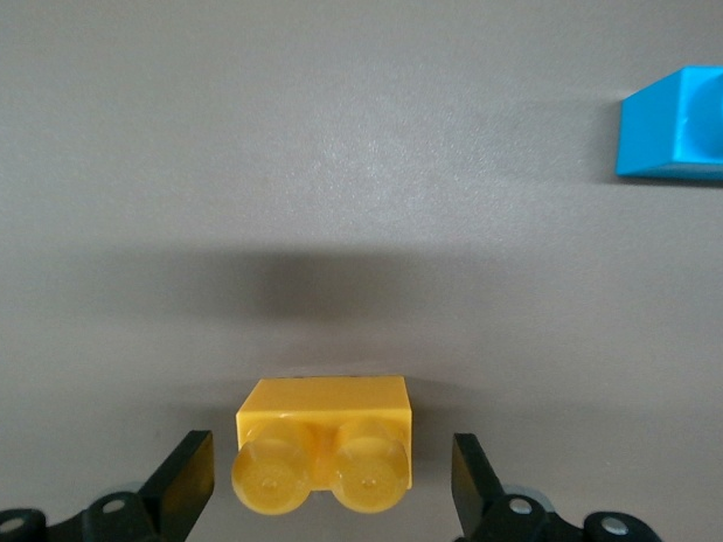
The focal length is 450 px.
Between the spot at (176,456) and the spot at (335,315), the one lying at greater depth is the spot at (335,315).
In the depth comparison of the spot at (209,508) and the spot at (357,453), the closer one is the spot at (357,453).
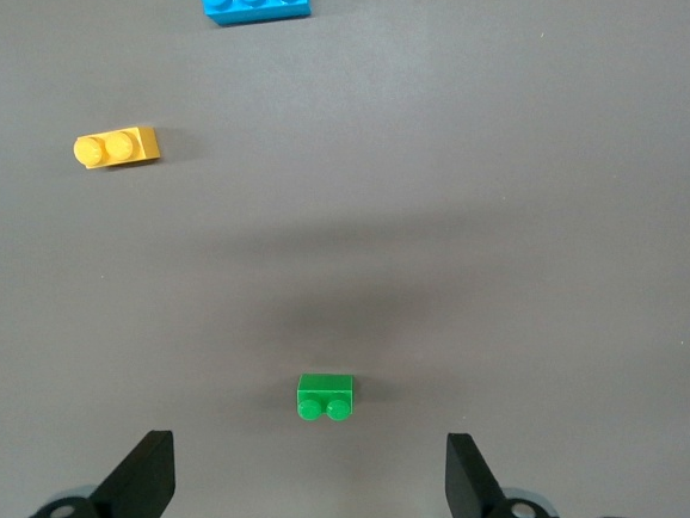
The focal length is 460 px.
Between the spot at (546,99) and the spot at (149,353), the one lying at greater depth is the spot at (149,353).
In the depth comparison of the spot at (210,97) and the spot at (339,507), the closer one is the spot at (210,97).
